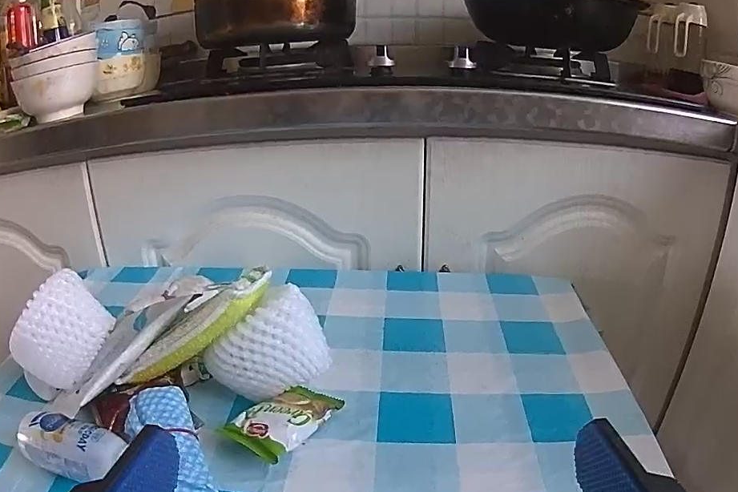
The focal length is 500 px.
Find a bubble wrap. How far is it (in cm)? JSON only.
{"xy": [277, 347], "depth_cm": 34.1}
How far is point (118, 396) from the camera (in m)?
0.322
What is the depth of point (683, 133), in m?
0.479
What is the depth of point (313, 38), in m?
0.636
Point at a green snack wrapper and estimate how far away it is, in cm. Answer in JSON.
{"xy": [272, 426], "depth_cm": 31.8}
